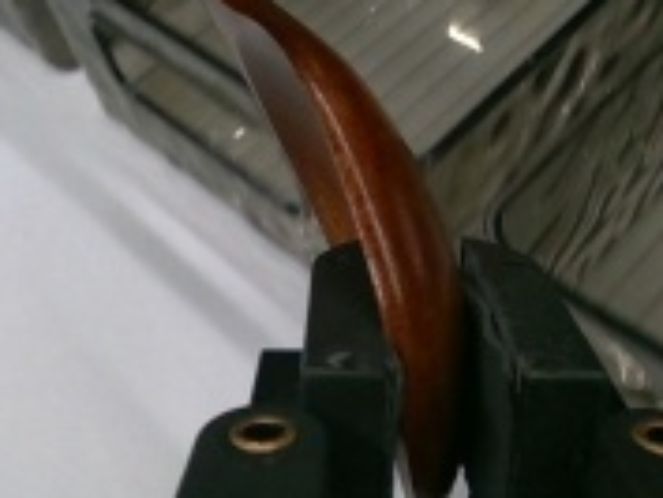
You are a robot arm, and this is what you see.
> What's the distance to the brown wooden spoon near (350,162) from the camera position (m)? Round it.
About 0.09 m from the camera.
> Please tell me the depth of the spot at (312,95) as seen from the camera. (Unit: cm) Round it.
I'd estimate 10 cm.
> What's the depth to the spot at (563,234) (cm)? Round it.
The camera is 21 cm from the spot at (563,234).
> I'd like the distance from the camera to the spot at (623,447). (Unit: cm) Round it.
Maybe 7 cm.
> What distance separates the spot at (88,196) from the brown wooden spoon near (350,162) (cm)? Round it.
The distance is about 19 cm.
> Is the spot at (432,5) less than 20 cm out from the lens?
nope
